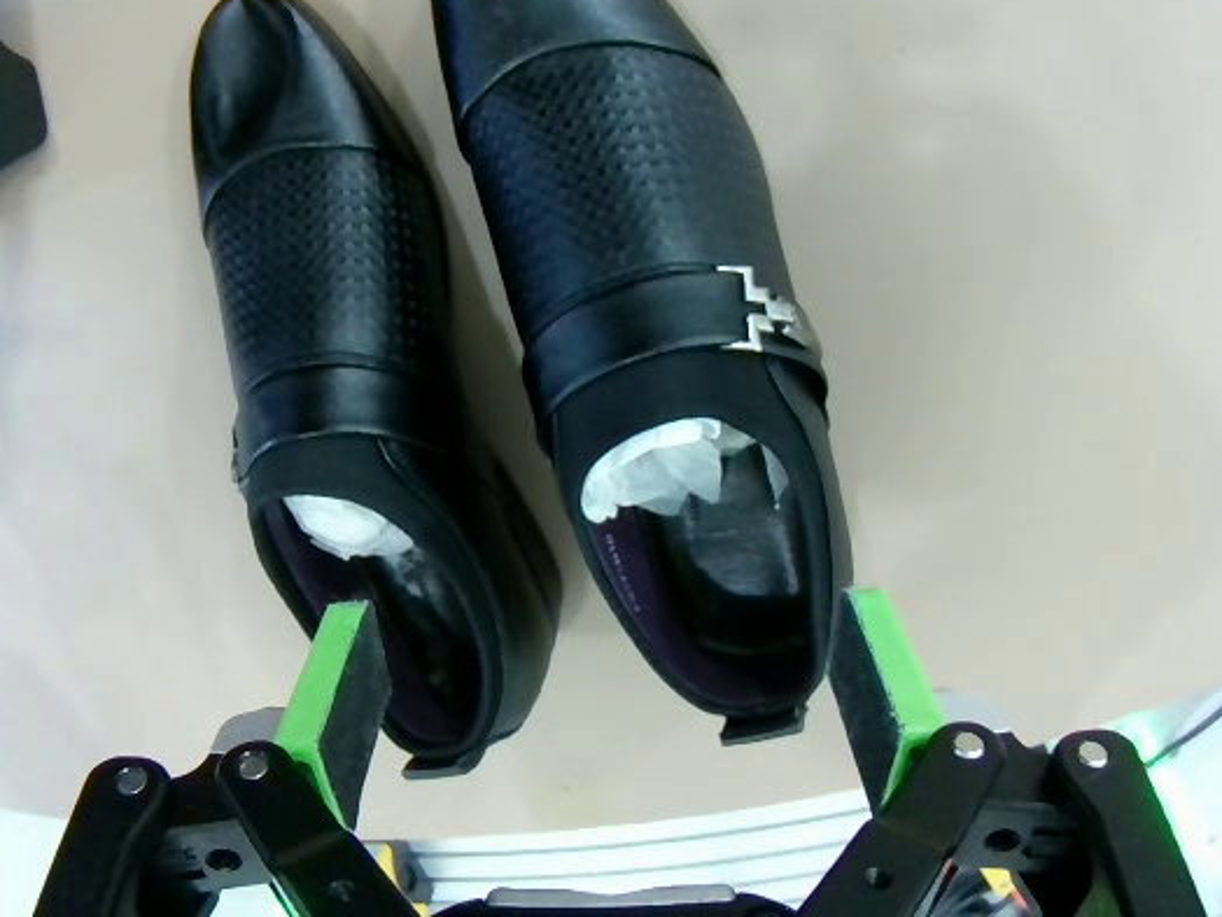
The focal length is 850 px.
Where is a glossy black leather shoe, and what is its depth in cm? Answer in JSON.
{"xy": [376, 498], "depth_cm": 22.9}
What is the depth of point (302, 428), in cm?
23.1
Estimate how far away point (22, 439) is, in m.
0.362
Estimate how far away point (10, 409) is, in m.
0.358
